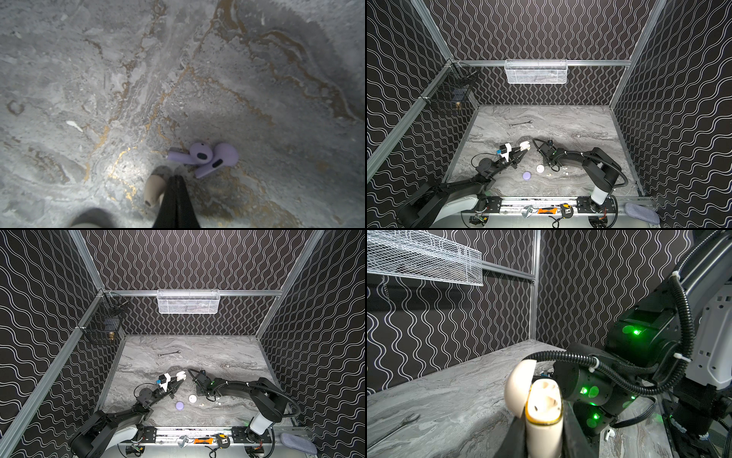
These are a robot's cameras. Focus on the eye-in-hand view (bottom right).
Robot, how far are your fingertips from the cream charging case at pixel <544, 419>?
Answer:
about 3.0 cm
